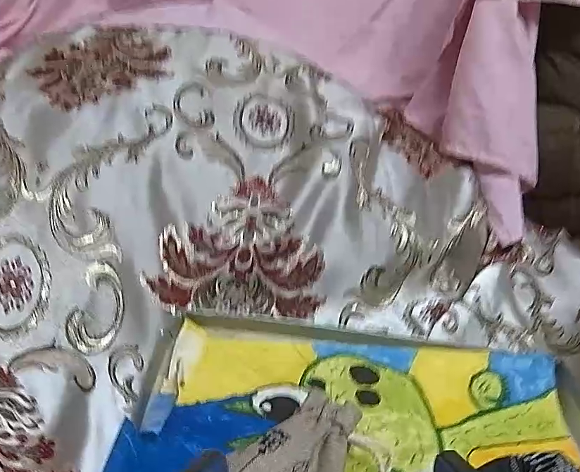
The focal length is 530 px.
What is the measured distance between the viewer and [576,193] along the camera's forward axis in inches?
25.05

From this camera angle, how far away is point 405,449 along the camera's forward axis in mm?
356

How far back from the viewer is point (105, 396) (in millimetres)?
364

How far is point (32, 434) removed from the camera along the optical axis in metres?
0.286

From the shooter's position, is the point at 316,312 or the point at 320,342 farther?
the point at 316,312

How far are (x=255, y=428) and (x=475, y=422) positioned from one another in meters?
0.179

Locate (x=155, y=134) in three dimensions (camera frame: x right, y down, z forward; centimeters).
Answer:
(-12.8, -10.0, 49.0)

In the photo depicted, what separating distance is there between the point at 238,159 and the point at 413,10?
0.538 meters

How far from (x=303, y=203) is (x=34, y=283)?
0.253 metres

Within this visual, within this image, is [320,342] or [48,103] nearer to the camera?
[320,342]

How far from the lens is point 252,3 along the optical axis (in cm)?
81.5

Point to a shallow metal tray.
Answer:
(367, 330)

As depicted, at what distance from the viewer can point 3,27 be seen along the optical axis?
2.361ft

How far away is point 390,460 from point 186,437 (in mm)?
147

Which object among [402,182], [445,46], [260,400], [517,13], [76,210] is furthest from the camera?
[445,46]

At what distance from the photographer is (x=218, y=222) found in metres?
0.480

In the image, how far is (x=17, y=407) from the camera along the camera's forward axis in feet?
0.981

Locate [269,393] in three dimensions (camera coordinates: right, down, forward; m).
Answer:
(-0.017, 0.120, 0.393)
